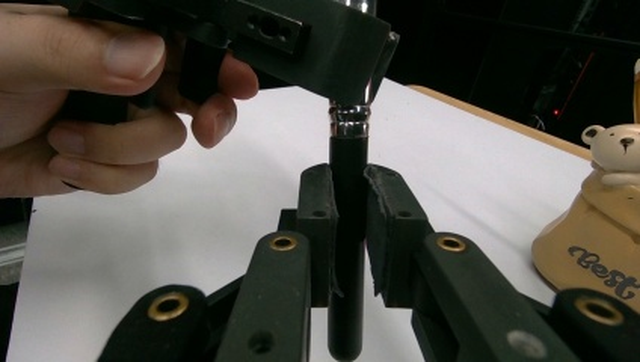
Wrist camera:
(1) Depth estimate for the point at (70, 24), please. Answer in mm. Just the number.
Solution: 99
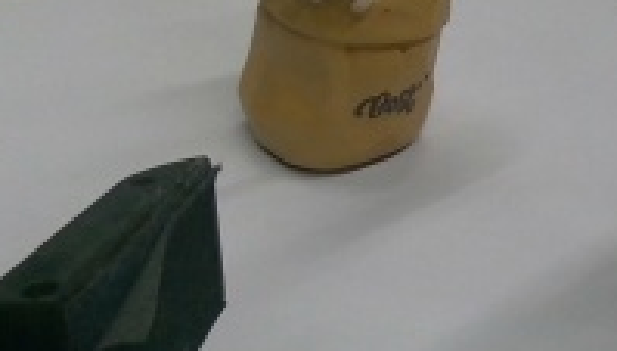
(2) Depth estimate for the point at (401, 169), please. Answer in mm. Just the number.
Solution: 295
